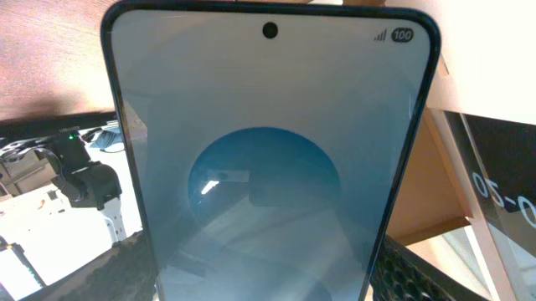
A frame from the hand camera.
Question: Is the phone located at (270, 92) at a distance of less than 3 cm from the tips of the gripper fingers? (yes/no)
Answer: no

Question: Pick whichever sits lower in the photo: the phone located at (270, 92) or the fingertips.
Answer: the fingertips

